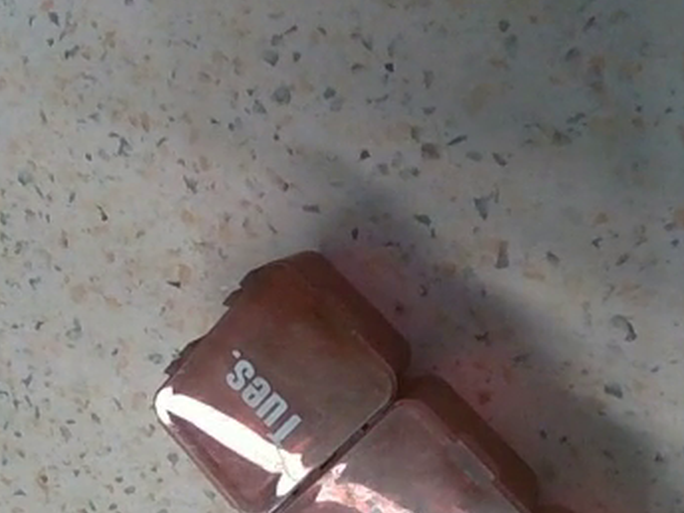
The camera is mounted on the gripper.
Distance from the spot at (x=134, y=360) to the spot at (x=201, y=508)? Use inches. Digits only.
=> 1.3
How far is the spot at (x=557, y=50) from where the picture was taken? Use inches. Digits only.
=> 4.8
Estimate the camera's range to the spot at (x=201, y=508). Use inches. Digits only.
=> 6.5
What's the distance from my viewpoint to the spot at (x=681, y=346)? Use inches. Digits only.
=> 4.9
